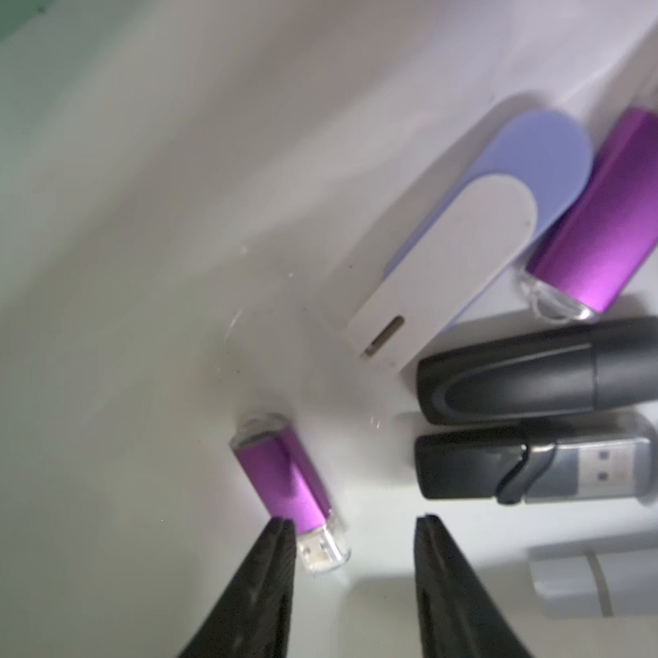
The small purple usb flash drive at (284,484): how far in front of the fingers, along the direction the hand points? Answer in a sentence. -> Counting only the direction the gripper points, the small purple usb flash drive at (284,484) is ahead of the jaw tips by 1.9 centimeters.
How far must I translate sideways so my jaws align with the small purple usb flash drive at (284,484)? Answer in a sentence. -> Lining my fingers up with the small purple usb flash drive at (284,484) takes a sideways move of 2.3 centimeters to the left.
